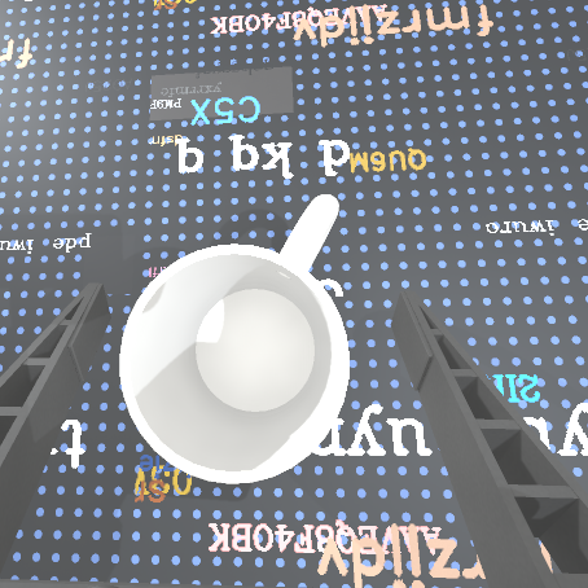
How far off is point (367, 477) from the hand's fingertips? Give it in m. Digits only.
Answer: 0.128
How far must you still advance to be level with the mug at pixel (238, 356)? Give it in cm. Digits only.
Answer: 4.7
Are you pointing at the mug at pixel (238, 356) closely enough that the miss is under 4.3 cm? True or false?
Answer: False
